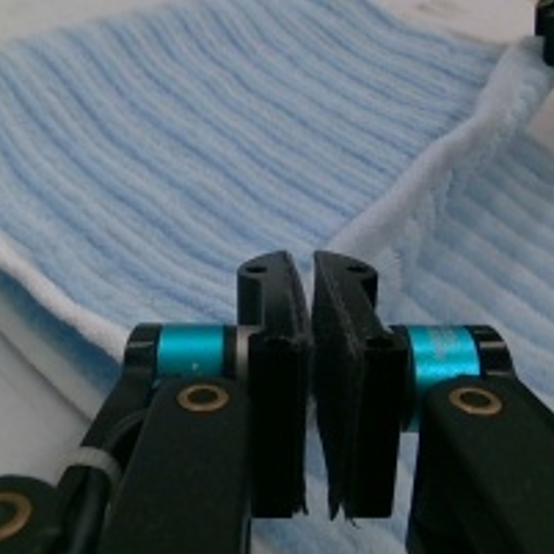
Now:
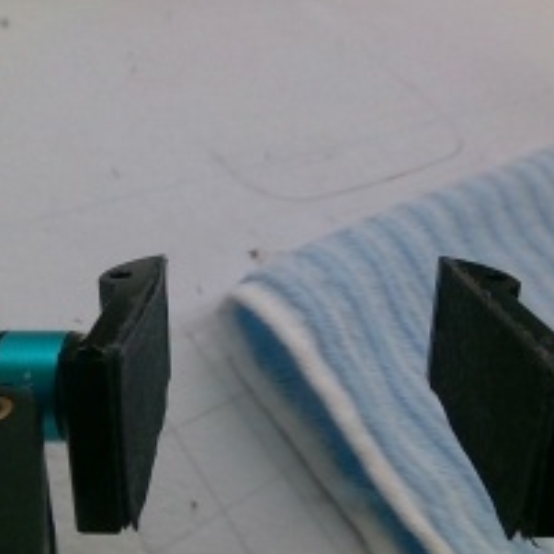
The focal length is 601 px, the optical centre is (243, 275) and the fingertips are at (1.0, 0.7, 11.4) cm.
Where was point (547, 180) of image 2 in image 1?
[233, 6]
